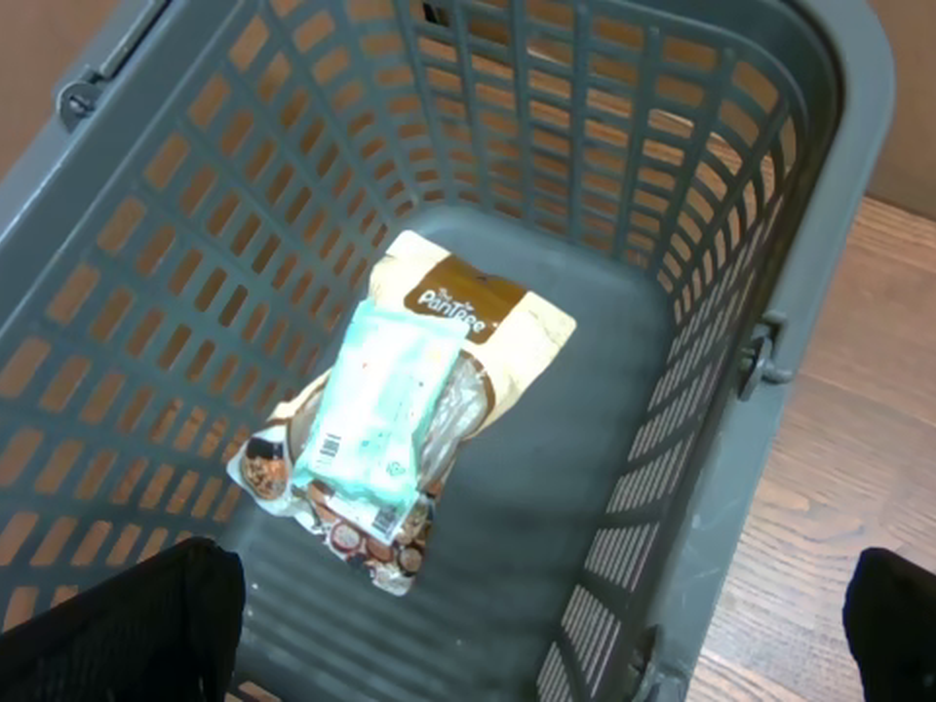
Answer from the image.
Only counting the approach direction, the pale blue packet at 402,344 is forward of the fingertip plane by 30.8 centimeters.
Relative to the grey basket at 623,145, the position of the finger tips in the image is lower.
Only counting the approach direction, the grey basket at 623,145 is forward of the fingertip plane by 30.4 centimeters.
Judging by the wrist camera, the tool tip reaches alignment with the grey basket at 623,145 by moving up.
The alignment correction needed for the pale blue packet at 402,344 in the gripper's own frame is 8.9 centimeters left and 10.8 centimeters down.
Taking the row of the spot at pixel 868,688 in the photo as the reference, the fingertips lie above it.
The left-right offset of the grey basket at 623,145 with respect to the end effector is 4.9 centimeters right.
